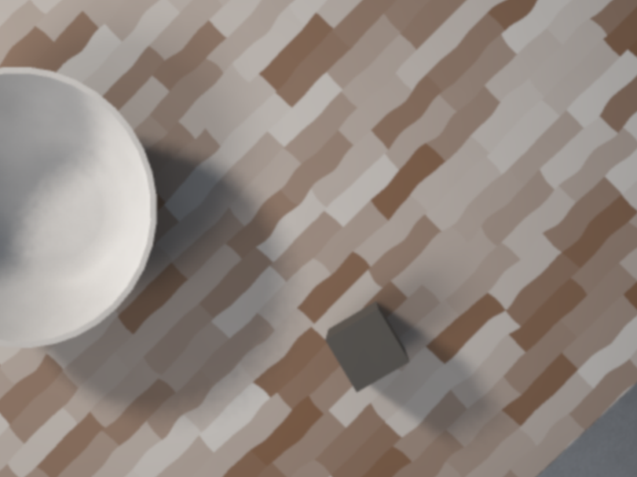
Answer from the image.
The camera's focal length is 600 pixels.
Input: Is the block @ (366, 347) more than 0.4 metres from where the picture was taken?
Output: Nope
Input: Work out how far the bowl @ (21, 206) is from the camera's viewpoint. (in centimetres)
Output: Its depth is about 33.4 centimetres.
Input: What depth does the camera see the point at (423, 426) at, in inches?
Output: It's about 12.9 inches away.
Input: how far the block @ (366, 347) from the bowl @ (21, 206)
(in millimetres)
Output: The distance is about 203 millimetres.
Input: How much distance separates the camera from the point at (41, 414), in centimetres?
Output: That's 34.1 centimetres.
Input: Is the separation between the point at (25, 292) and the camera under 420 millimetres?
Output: Yep
